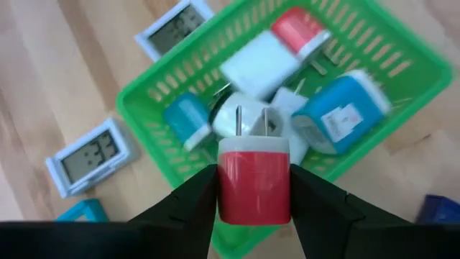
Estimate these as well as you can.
Q: What would it take, sideways and vertically, for the arm to point at the green tray at x=147, y=91?
A: 61 millimetres left; 31 millimetres up.
Q: How far should the end effector advance along its axis to be level with the green tray at x=147, y=91?
A: 43 millimetres.
Q: How far is the red-and-white plug adapter at x=253, y=178 from where the picture was taken?
A: 89 millimetres.
Q: The red-and-white plug adapter at x=253, y=178, left or right of the fingertips, and how much?
A: 2 millimetres left.
